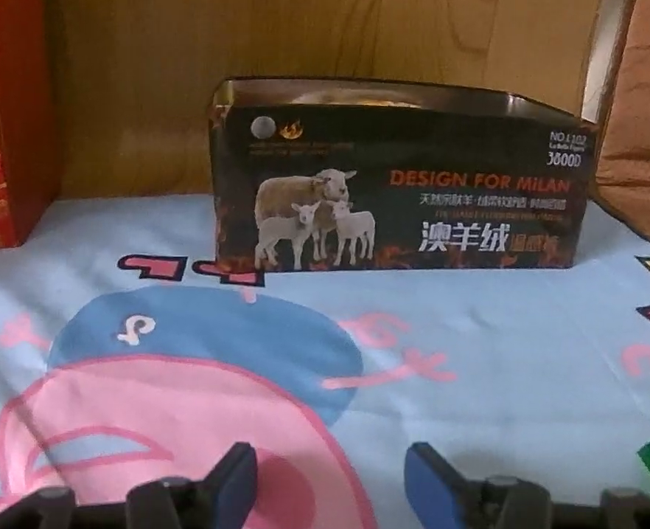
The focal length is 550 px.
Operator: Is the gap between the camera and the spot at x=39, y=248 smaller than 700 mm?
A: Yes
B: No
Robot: A
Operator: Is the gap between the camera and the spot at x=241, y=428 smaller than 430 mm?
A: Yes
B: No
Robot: A
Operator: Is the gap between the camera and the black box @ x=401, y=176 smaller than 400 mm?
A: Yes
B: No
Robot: A
